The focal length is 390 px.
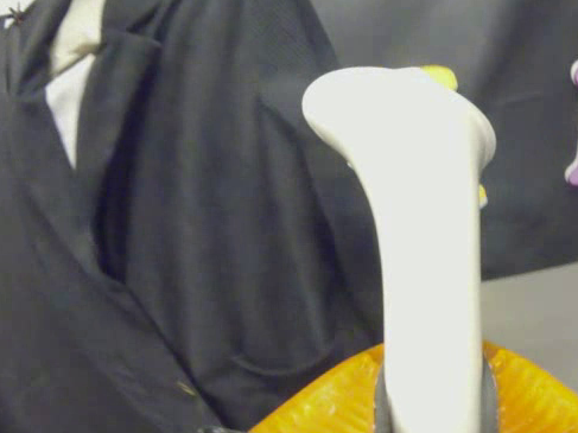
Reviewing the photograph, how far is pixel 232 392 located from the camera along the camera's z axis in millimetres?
329

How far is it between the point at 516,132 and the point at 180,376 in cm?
69.6

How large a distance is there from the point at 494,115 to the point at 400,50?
0.225m

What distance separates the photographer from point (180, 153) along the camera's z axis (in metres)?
0.282

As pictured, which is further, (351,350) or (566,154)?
(566,154)

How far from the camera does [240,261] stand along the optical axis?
289mm

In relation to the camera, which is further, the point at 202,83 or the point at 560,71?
the point at 560,71

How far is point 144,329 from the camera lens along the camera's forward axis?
0.345 m

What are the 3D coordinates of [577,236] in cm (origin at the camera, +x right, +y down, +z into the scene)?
(59.9, 5.7, 65.7)

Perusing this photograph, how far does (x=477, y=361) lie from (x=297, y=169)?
19.0 cm

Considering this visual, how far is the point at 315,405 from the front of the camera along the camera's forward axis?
0.100m

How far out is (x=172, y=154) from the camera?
0.285 m

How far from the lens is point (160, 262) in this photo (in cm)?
31.5

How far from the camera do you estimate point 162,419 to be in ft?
1.316

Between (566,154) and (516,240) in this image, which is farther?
(516,240)

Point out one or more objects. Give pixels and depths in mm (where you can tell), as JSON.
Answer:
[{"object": "dark suit jacket", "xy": [192, 210], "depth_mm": 290}, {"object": "white garment steamer", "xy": [426, 258]}]

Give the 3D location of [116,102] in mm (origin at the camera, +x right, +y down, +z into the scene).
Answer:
(-148, -97, 281)

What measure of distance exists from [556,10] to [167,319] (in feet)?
2.628
